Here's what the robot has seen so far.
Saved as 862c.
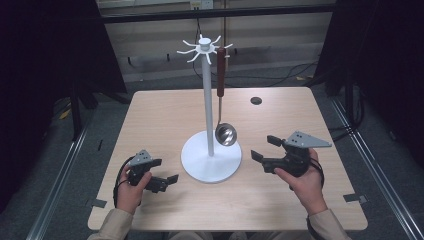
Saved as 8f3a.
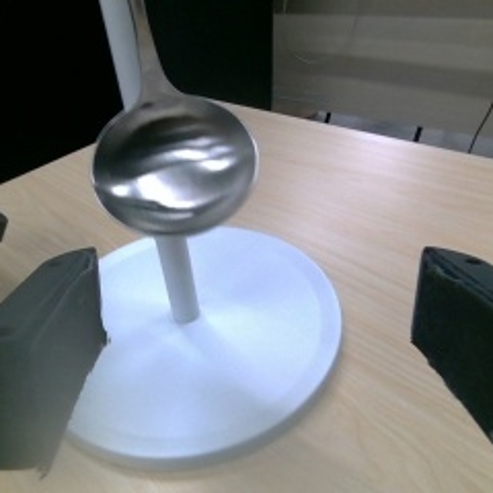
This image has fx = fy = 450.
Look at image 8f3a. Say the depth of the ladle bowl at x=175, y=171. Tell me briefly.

It's 7.2 in away.

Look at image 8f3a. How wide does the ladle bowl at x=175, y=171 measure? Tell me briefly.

About 2.7 in across.

